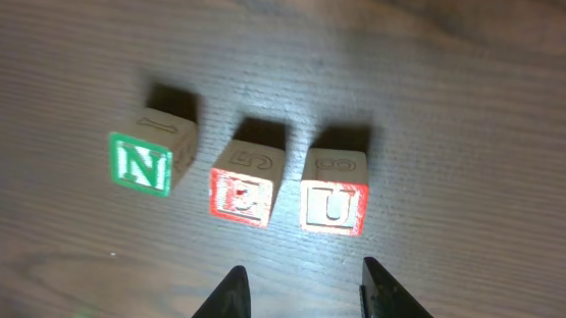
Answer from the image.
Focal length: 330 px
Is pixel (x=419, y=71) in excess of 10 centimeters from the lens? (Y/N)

Y.

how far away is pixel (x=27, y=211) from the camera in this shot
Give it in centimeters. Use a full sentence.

From the viewpoint of this photo, pixel (x=27, y=211) is 23.5 centimeters away.

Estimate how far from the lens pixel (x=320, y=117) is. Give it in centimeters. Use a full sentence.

Pixel (x=320, y=117) has a depth from the camera of 16.3 centimeters.

